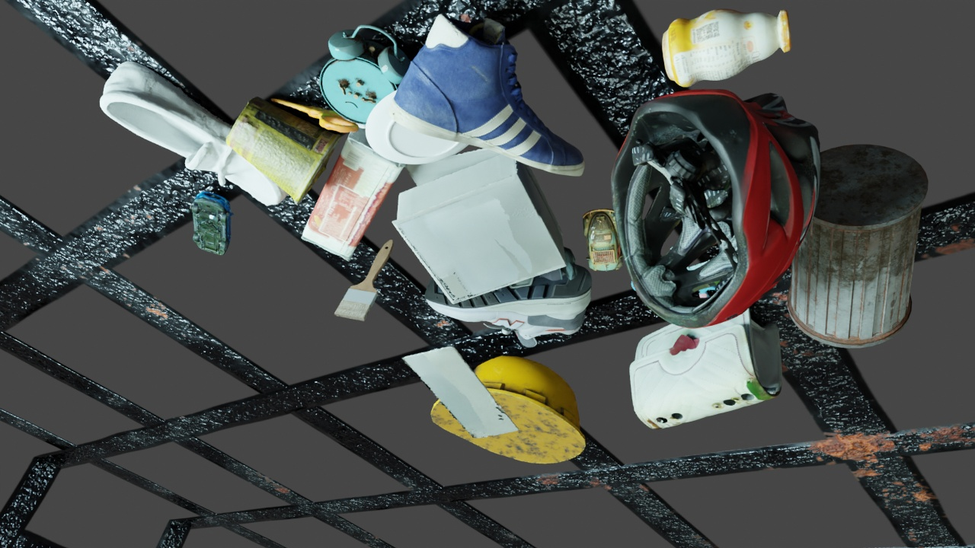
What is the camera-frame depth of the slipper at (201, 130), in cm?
88.3
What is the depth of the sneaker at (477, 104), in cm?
72.6
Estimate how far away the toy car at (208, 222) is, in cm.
101.9
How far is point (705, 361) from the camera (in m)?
0.940
